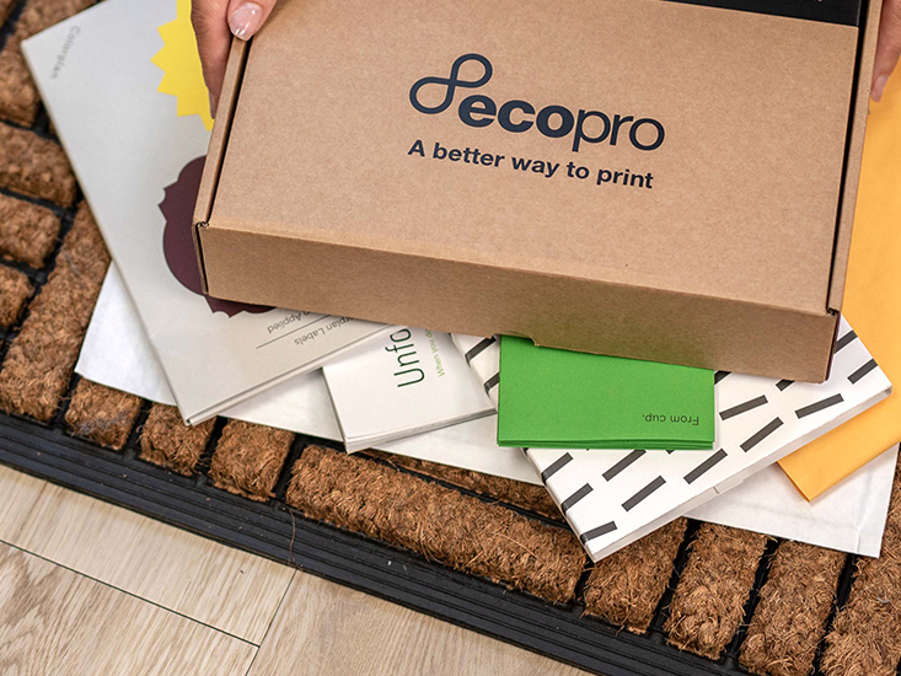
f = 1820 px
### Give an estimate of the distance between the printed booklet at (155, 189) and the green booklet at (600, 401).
27.9 cm.

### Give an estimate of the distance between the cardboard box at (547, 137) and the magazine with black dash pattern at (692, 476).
20.0 cm.

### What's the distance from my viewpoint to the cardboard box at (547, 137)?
88.6 cm.

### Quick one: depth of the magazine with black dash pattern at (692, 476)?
94.2 cm.

